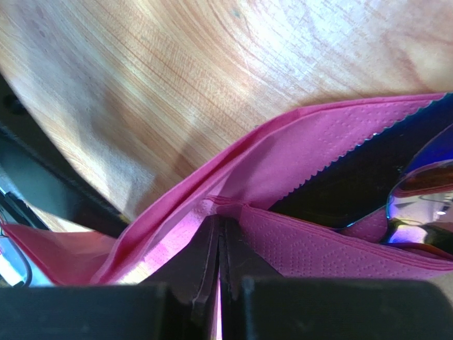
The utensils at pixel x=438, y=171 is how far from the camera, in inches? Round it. 3 in
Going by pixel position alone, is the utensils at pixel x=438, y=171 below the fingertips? no
